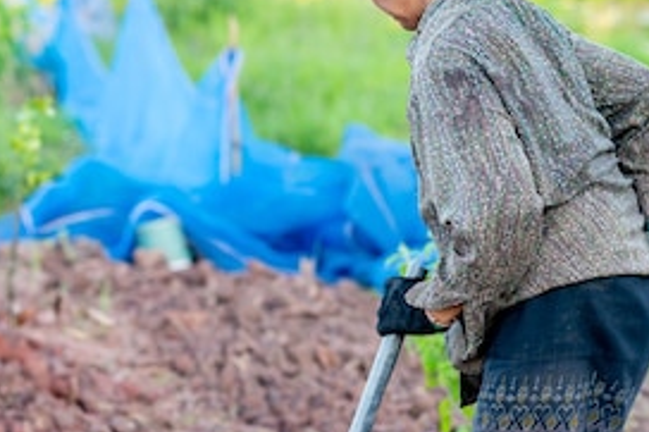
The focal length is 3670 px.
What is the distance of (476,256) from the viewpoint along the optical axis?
5563 mm

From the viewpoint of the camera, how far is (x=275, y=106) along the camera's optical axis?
19.6 metres

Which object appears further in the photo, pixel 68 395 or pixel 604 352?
pixel 68 395

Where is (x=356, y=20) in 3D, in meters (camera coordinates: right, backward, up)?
(0.24, -27.22, 1.45)

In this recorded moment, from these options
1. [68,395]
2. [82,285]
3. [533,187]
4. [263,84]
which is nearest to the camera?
[533,187]

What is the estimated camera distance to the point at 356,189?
13.6 metres

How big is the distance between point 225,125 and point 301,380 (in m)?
3.30

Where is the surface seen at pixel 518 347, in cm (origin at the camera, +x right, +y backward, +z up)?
(31, -583, -21)

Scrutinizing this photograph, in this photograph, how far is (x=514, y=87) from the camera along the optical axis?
5.66m

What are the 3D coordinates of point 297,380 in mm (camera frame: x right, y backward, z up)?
(-84, -11209, -504)

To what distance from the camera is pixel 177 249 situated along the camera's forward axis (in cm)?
1386

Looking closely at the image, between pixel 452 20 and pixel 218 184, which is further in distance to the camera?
pixel 218 184

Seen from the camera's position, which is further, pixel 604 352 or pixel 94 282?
pixel 94 282

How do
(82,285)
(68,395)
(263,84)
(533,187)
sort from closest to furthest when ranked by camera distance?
(533,187), (68,395), (82,285), (263,84)

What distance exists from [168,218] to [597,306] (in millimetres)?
8230

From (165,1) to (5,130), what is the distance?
10.1 meters

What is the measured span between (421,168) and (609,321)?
383mm

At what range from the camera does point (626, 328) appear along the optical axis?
5821mm

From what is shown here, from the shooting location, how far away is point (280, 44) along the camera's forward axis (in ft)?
78.7

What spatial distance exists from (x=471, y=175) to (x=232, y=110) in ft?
28.7

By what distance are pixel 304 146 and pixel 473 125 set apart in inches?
488

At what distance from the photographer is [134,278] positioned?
1322 centimetres

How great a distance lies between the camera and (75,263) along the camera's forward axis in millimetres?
13372
